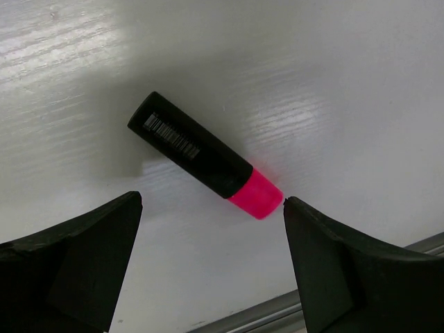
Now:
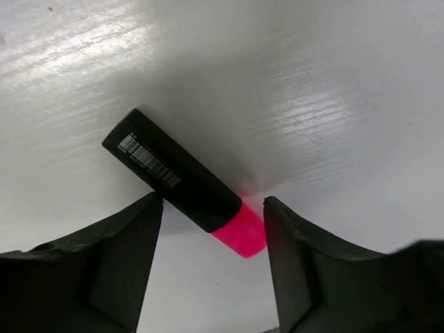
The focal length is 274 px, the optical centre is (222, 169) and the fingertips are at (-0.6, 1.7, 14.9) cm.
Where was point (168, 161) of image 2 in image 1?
[188, 135]
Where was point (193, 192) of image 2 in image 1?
[211, 161]
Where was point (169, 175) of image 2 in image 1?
[189, 147]
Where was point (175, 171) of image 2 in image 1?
[194, 144]
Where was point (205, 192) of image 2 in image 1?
[220, 161]
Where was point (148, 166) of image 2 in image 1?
[170, 141]
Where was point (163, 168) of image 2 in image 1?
[183, 141]
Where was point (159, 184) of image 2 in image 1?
[179, 157]
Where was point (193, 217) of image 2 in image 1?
[209, 185]
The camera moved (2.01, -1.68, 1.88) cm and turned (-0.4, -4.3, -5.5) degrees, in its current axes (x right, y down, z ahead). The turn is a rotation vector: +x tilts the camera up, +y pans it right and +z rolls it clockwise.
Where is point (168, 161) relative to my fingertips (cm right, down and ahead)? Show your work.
Same point in image 1: (188, 135)
Lens distortion: small
Without the rotation = (188, 135) rotated by (0.4, 4.3, 5.5) degrees = (212, 131)
Parallax in x = 212 − 168 = 44 px
Pixels from centre = 212 − 222 = -10 px
Depth = (focal length × move right − pixels from centre × move ahead) / parallax = (274 × 2.01 − (-10) × 1.88) / 44 = (550.74 − (-18.8)) / 44 = 569.54 / 44 = 12.9 cm
Right of the camera = (x − centre x) × depth / focal length = (168 − 222) × 12.9 / 274 = -2.5 cm
Down from the camera = (y − centre y) × depth / focal length = (161 − 169) × 12.9 / 274 = -0.4 cm
From the fingertips = (right, down, depth) − fingertips = (-2.5, -0.4, 12.9) − (-0.6, 1.7, 14.9) = (-1.9, -2.1, -2.0) cm
Would closing now pinch that exact spot? no
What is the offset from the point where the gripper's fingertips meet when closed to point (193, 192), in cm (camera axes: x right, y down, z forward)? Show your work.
Same point in image 1: (211, 161)
Lens distortion: small
Without the rotation = (211, 161) rotated by (0.4, 4.3, 5.5) degrees = (232, 159)
Parallax in x = 232 − 193 = 39 px
Pixels from centre = 232 − 222 = 10 px
Depth = (focal length × move right − pixels from centre × move ahead) / parallax = (274 × 2.01 − 10 × 1.88) / 39 = (550.74 − 18.8) / 39 = 531.94 / 39 = 13.6 cm
Right of the camera = (x − centre x) × depth / focal length = (193 − 222) × 13.6 / 274 = -1.4 cm
Down from the camera = (y − centre y) × depth / focal length = (192 − 169) × 13.6 / 274 = 1.1 cm
From the fingertips = (right, down, depth) − fingertips = (-1.4, 1.1, 13.6) − (-0.6, 1.7, 14.9) = (-0.8, -0.6, -1.3) cm
Would closing now pinch that exact spot? maybe
